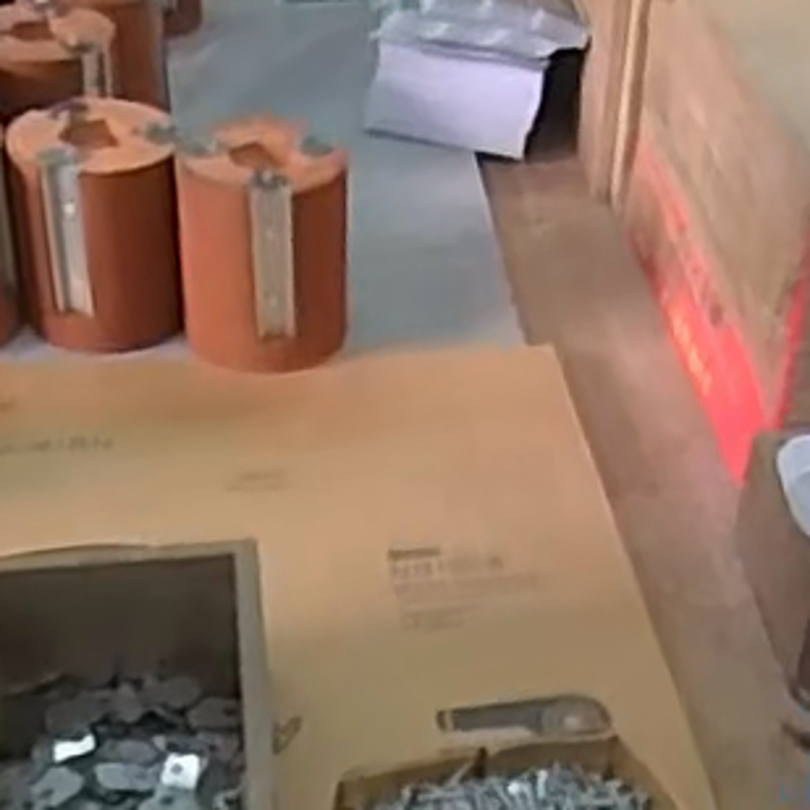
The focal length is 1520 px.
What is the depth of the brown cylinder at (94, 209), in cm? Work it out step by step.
Edges: (94, 97), (94, 353)
Physical size ≈ 12.5 cm
Apparent size = 353 - 97 = 256 px
Distance from the camera = focal length * physical size / apparent size = 1520 * 12.5 / 256 = 74.2 cm
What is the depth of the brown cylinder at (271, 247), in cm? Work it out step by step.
Edges: (261, 119), (261, 374)
Physical size ≈ 12.4 cm
Apparent size = 374 - 119 = 255 px
Distance from the camera = focal length * physical size / apparent size = 1520 * 12.4 / 255 = 73.9 cm
